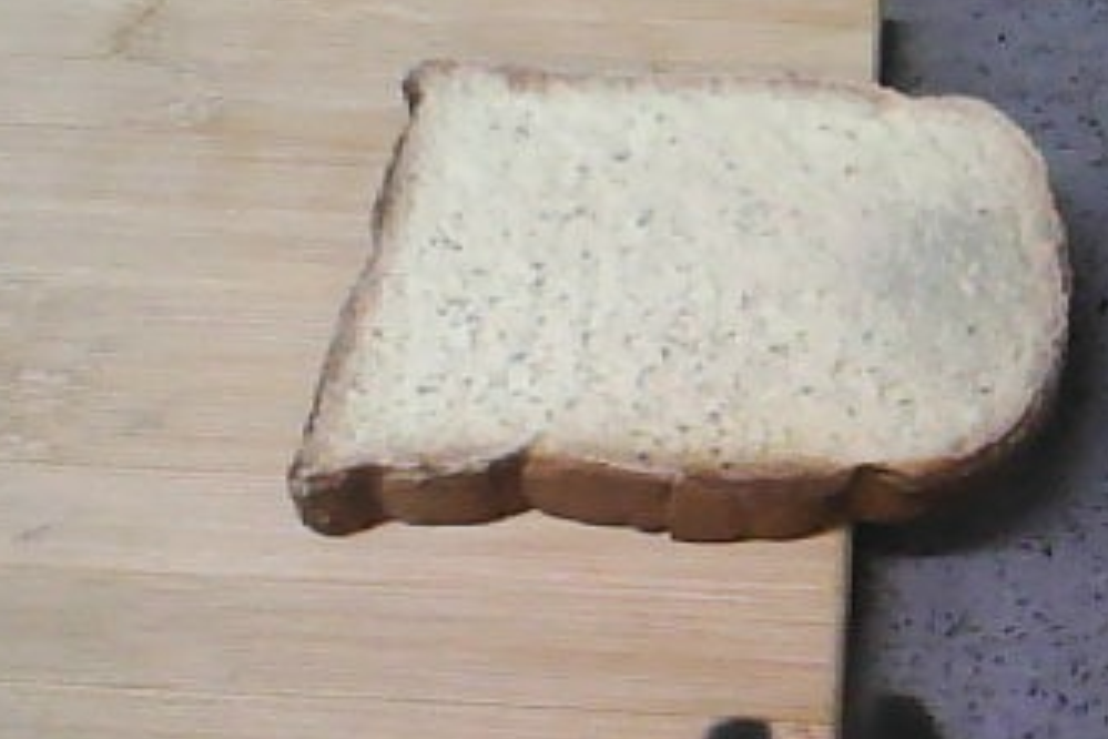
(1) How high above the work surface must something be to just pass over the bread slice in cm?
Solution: 3.4 cm.
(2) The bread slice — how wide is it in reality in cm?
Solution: 13.6 cm.
